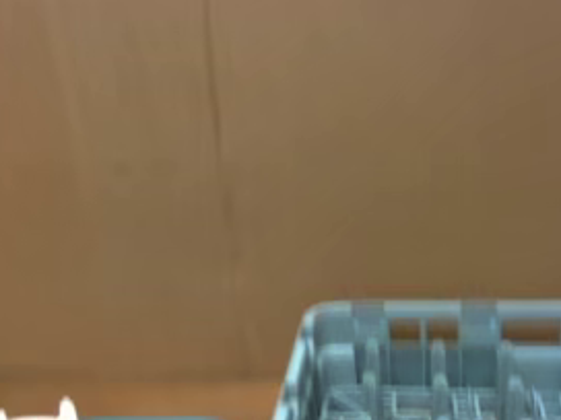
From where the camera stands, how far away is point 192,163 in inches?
25.24

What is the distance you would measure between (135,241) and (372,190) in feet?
0.795

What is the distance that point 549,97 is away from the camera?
0.583 m

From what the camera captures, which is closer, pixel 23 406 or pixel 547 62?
pixel 547 62

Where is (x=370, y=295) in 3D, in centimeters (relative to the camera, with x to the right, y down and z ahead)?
(8.6, 8.4, 65.9)

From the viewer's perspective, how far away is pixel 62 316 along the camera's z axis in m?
0.714

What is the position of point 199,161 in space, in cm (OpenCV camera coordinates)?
(-7.9, -4.5, 63.9)

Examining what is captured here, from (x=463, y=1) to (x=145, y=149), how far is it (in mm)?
308

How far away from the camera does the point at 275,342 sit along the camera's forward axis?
68.9 centimetres

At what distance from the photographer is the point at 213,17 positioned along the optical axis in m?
0.596

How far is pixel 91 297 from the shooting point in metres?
0.703

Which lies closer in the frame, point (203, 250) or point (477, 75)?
point (477, 75)

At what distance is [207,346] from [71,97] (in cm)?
28.9

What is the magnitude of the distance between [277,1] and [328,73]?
0.075 m

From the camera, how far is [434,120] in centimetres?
60.1

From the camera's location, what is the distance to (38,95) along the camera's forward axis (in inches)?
25.19

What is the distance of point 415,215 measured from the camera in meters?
0.629

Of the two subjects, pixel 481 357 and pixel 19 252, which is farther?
pixel 19 252

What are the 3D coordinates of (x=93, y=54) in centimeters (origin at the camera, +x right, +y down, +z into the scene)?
(-17.4, -14.4, 62.0)

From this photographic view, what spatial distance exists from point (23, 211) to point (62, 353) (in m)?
0.169

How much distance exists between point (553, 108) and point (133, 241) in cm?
40.7
